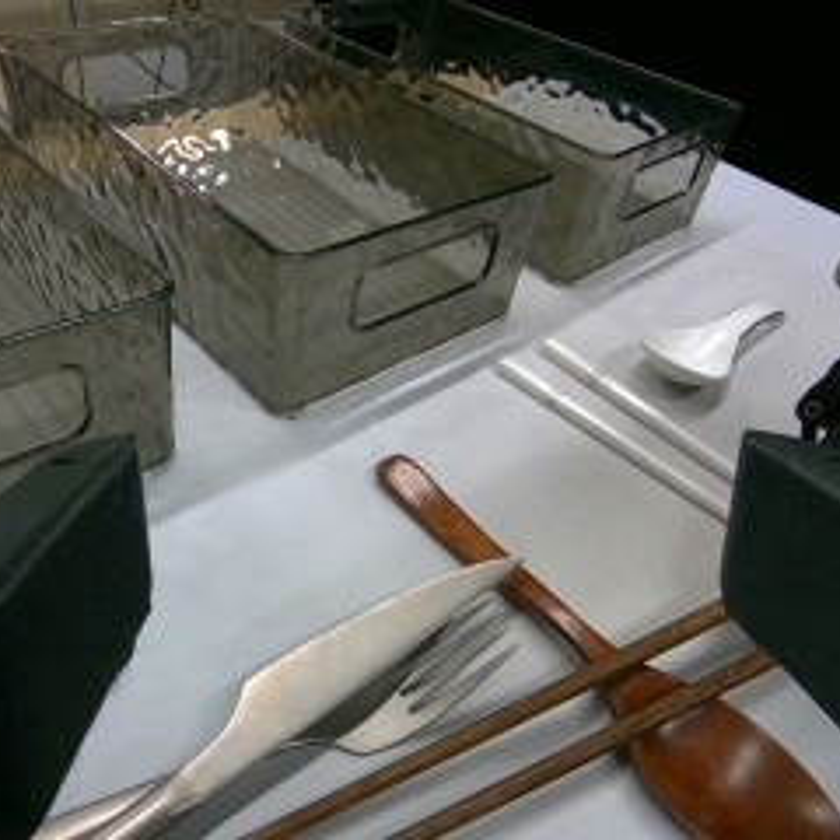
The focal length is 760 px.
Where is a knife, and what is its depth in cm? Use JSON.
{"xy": [309, 680], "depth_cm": 21.4}
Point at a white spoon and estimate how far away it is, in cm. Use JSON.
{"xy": [691, 351], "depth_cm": 36.7}
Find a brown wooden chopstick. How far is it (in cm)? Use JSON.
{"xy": [691, 621], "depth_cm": 23.4}
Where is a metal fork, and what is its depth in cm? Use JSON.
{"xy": [425, 680], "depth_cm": 23.1}
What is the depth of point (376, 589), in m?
0.26
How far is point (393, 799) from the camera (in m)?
0.21
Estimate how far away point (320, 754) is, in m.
0.21
